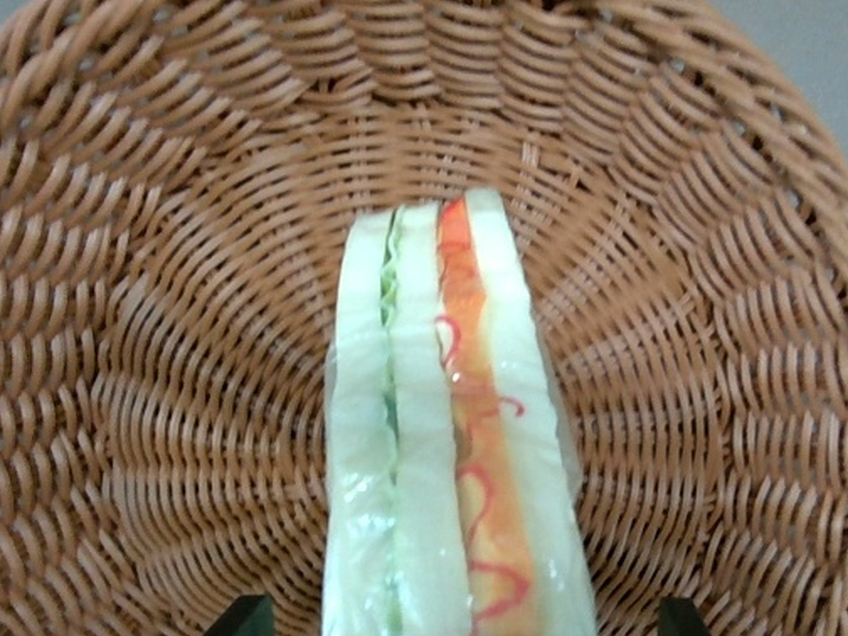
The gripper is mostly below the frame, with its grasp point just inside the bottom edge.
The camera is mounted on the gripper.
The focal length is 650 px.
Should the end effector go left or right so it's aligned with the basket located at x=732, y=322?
right
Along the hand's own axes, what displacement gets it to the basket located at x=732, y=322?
8.2 cm right; 6.8 cm up; 6.2 cm forward
